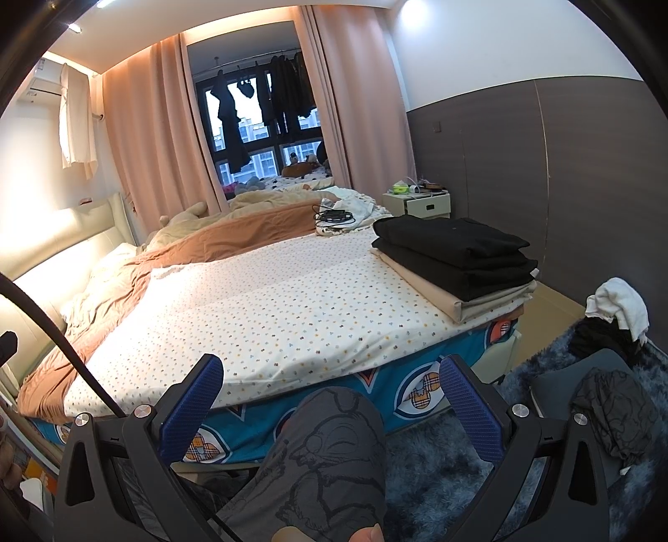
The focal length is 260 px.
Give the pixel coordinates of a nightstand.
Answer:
[421, 202]

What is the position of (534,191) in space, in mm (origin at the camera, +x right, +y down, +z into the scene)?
(1124, -492, 1092)

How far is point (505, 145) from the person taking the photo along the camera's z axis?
3.732ft

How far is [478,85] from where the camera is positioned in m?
1.078

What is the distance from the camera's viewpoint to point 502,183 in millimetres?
1274

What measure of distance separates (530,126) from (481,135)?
1.195 feet

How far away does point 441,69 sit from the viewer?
1.237 metres

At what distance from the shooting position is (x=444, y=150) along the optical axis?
159.8 centimetres

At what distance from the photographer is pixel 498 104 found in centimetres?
103.2

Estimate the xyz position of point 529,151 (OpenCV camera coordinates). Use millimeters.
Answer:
(1070, -700, 1008)

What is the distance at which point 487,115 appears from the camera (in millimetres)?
1144

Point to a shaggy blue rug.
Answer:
(438, 471)

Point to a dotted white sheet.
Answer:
(271, 300)

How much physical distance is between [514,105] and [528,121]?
123 millimetres

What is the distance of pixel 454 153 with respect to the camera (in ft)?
4.998
